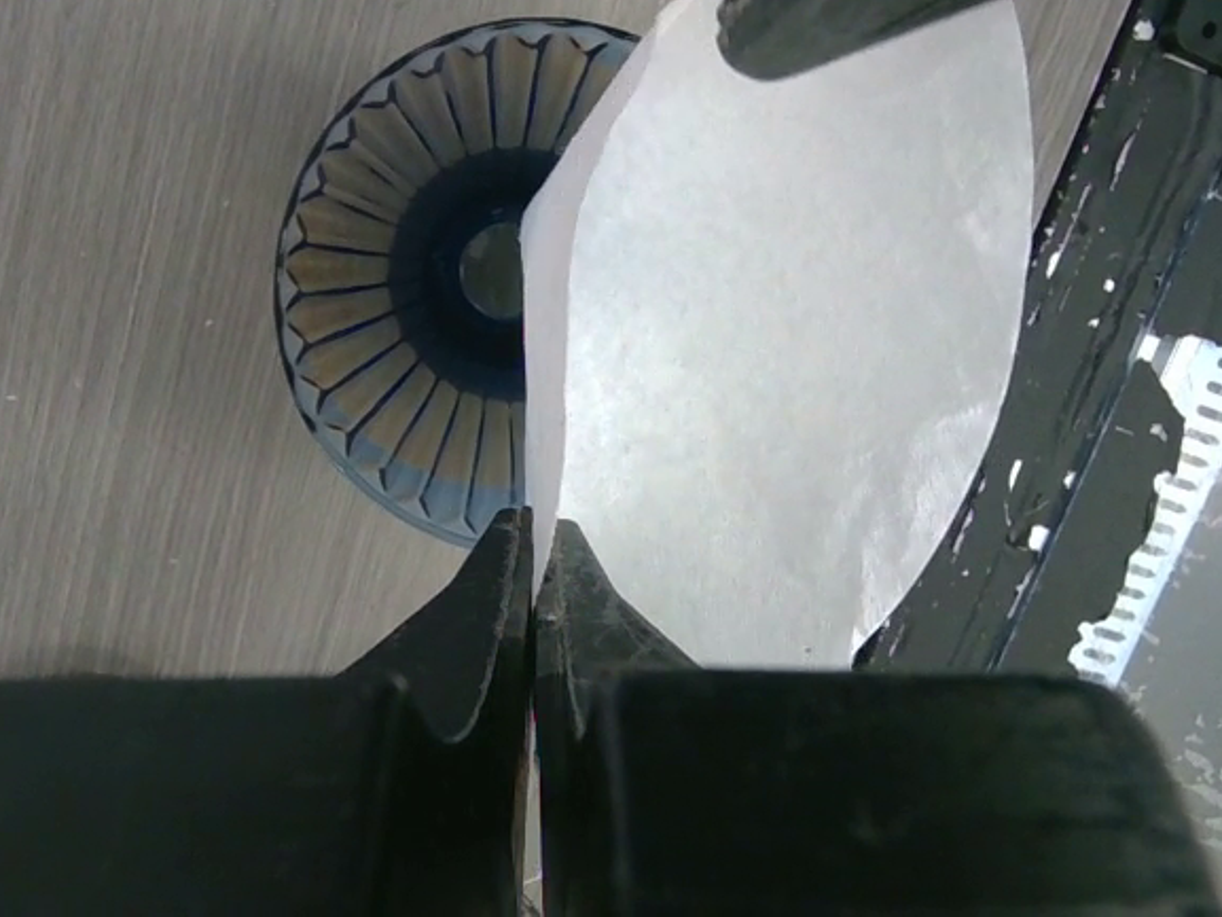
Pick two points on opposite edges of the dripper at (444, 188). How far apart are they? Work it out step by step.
Physical span ≈ 8.3 cm
Endpoints: (367, 494), (486, 23)
Span in the image = √((486 − 367)² + (494 − 23)²) = 486 px
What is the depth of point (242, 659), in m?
0.375
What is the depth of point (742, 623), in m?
0.141
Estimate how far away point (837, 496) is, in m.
0.138
